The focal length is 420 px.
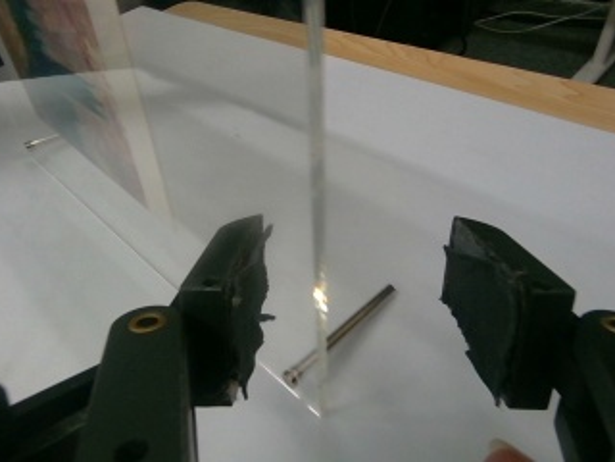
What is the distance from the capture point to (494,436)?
16.1cm

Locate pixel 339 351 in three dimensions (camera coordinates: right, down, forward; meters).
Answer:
(0.015, 0.056, 0.195)

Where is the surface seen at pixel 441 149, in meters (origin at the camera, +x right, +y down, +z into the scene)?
(0.091, -0.055, 0.282)

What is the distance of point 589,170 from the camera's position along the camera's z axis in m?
0.248

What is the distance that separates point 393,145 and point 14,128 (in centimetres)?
35.5

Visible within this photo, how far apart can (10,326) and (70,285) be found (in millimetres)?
36

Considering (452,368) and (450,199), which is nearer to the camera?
(452,368)

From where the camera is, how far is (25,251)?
27.5 cm

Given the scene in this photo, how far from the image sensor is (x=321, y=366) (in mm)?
187

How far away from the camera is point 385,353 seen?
19.0 cm

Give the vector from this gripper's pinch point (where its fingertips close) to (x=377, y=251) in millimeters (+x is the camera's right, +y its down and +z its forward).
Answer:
(28, 5, 119)

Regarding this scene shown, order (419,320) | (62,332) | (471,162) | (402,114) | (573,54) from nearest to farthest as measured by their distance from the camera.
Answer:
(419,320), (62,332), (471,162), (402,114), (573,54)

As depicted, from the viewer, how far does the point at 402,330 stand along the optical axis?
0.196 metres

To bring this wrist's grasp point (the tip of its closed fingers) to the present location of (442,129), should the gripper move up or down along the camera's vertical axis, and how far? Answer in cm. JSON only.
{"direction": "up", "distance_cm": 7.8}

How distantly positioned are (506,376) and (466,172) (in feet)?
0.680

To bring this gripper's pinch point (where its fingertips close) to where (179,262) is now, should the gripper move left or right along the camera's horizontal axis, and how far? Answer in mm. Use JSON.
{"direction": "left", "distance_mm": 85}

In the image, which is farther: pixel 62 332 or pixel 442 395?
pixel 62 332

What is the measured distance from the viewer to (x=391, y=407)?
0.571 ft

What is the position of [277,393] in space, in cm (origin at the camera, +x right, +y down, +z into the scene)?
(-1.3, 7.2, 18.6)

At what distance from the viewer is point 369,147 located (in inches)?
11.59

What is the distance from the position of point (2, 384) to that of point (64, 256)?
0.082m

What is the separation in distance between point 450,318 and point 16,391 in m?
0.214

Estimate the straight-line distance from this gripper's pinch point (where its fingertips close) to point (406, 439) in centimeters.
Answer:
9.7

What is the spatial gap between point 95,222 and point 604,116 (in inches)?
14.86

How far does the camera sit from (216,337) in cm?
7.6

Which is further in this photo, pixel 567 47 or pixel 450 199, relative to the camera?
pixel 567 47

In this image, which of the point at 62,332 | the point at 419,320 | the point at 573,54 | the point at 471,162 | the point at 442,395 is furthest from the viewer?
the point at 573,54
